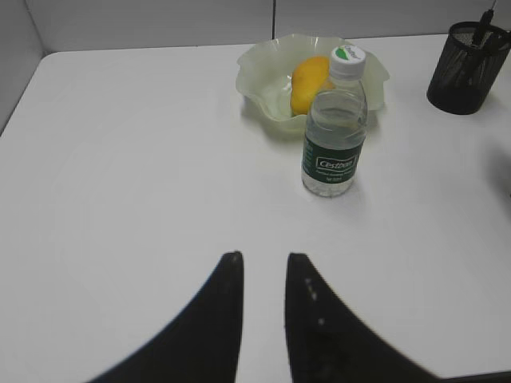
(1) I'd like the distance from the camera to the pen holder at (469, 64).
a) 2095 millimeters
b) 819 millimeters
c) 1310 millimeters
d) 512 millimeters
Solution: d
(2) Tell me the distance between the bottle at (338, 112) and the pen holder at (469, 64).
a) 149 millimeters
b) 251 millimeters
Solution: b
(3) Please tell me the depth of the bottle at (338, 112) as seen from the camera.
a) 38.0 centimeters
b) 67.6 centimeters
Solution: a
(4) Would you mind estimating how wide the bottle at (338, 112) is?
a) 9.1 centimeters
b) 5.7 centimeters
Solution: b
